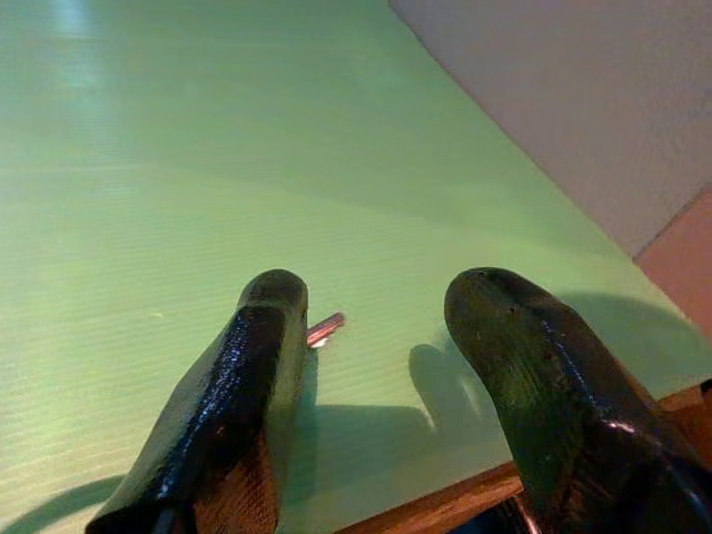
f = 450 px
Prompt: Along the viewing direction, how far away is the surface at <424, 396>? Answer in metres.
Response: 0.133 metres

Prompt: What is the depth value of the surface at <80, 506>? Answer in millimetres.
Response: 100 millimetres

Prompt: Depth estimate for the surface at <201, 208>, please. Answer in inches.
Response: 6.6 inches

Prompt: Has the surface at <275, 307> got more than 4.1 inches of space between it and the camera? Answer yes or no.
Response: no

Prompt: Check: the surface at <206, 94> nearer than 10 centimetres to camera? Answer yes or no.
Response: no

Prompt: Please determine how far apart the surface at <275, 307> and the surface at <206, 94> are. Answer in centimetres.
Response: 17.8 centimetres

